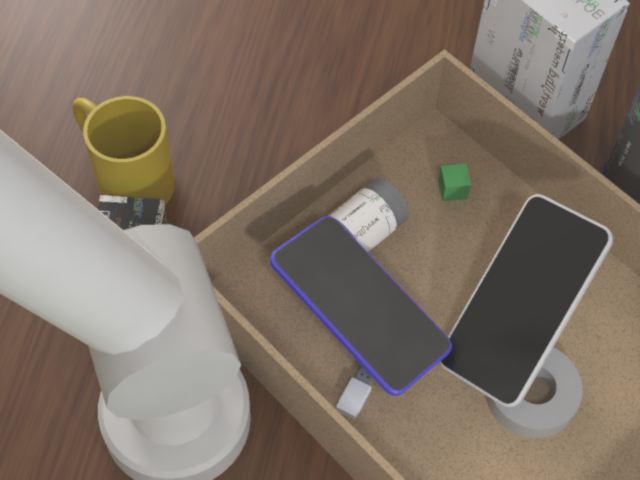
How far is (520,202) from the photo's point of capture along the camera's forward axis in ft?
3.122

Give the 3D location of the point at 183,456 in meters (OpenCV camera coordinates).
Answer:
(-0.099, 0.156, 0.796)

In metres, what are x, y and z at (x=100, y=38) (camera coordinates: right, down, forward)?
(-0.207, -0.190, 1.037)

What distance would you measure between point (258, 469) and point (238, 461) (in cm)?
1.6

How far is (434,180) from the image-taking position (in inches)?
37.84

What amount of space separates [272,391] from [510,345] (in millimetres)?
186

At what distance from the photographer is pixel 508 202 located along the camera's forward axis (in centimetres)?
95.1

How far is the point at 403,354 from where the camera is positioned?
832mm

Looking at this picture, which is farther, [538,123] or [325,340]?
[538,123]

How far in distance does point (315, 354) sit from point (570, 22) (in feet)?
1.075

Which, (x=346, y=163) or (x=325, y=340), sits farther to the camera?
(x=346, y=163)

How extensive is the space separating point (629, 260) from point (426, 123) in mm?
216

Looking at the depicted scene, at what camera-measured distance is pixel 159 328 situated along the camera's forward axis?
0.648 meters

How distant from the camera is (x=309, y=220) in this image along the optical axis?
3.076 ft

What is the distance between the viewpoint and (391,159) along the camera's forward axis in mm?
971

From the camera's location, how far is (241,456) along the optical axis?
0.834 metres

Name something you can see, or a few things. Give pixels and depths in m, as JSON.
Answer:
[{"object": "mug", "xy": [125, 139], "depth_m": 0.945}, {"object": "USB stick", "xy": [355, 394], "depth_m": 0.849}]
